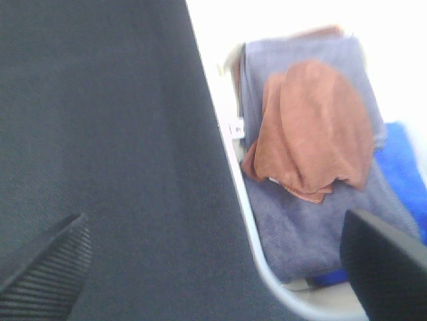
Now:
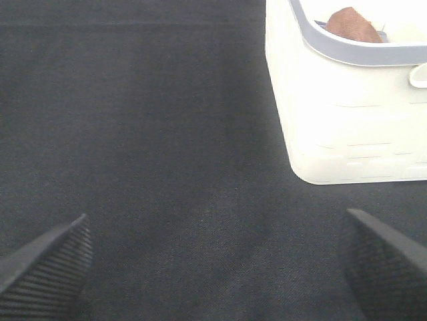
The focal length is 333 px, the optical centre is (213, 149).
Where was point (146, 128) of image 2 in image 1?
[101, 243]
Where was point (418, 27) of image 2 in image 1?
[400, 48]
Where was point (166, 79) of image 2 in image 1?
[112, 160]
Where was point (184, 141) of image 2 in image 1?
[147, 254]
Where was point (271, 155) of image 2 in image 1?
[246, 258]
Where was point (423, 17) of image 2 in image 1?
[405, 37]
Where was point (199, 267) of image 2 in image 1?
out of view
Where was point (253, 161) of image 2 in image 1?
[227, 270]
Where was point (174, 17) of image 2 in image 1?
[104, 53]
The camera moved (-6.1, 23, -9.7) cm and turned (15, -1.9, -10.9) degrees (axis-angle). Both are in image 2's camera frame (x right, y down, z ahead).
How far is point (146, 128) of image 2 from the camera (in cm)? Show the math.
Match in image 1: (101, 243)
Lens distortion: small
Without the rotation = (101, 243) rotated by (-15, 1.9, 10.9) degrees = (76, 319)
Shift in y = 319 - 128 = 191 px
Pixels from centre = 319 - 149 = 170 px
Depth = (focal length * move down - pixels from centre * move ahead) / shift = (333 * 23 - 170 * (-9.7)) / 191 = (7659 - (-1649)) / 191 = 9308 / 191 = 48.7 cm
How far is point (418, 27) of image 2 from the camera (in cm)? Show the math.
Match in image 1: (400, 48)
Lens distortion: small
Without the rotation = (400, 48) rotated by (-15, 1.9, 10.9) degrees = (416, 174)
Shift in y = 174 - 27 = 147 px
Pixels from centre = 174 - 149 = 25 px
Depth = (focal length * move down - pixels from centre * move ahead) / shift = (333 * 23 - 25 * (-9.7)) / 147 = (7659 - (-242.5)) / 147 = 7901.5 / 147 = 53.8 cm
